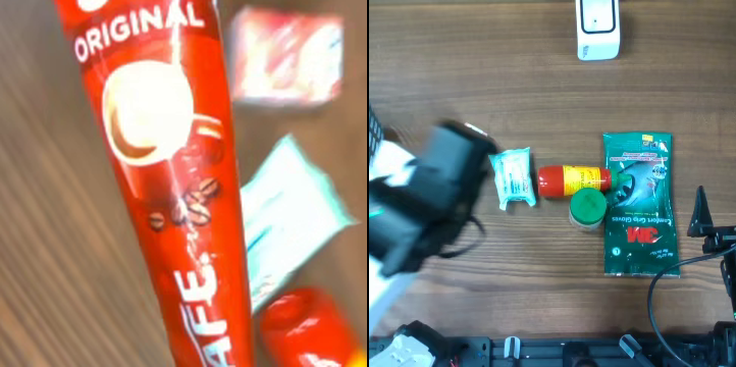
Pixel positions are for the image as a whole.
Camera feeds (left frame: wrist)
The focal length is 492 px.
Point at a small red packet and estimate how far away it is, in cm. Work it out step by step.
Pixel: (284, 55)
Edges: (286, 12), (286, 106)
Span in the image = 106 - 12 = 94 px
True span ≈ 6.0 cm
Distance from the camera = focal length · true span / span in the image = 492 · 6.0 / 94 = 31.4 cm
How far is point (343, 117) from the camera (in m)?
0.377
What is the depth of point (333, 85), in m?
0.343
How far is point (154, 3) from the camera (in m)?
0.078
